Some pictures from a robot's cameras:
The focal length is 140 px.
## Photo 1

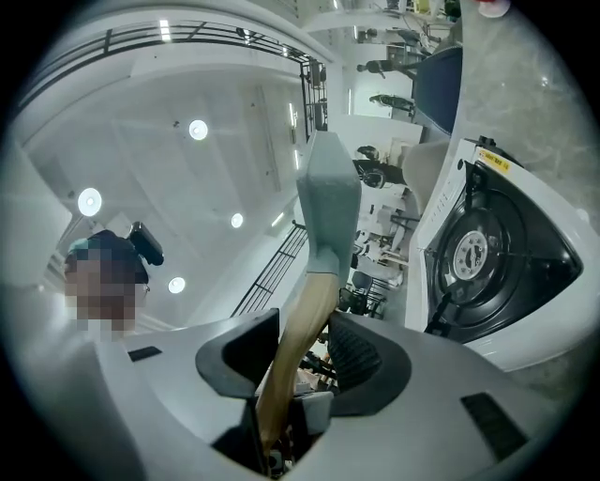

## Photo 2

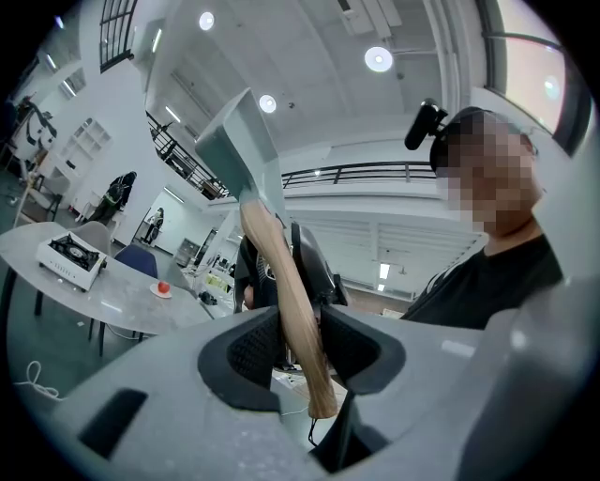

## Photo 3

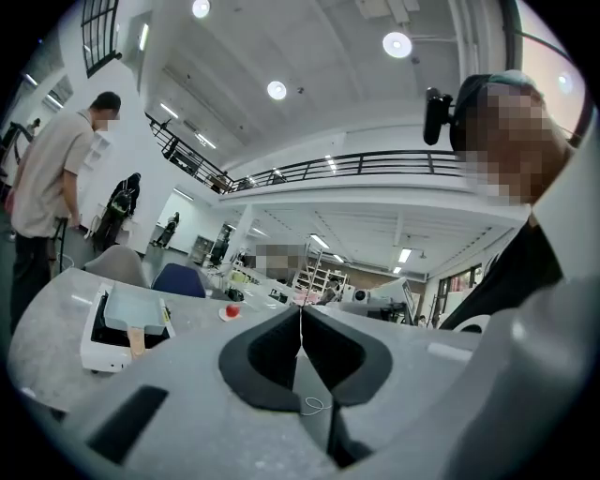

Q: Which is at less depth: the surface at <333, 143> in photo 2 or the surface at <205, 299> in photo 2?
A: surface at <205, 299> in photo 2
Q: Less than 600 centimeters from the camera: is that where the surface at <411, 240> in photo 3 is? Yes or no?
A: yes
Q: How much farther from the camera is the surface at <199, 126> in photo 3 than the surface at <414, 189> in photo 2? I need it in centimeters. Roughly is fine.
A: 340
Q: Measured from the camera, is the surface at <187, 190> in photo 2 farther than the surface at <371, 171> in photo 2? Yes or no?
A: yes
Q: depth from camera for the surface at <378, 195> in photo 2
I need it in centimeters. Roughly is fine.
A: 175
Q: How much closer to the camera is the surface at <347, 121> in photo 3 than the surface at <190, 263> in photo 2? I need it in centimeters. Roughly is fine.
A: 236
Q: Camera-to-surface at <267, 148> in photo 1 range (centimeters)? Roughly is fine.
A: 593
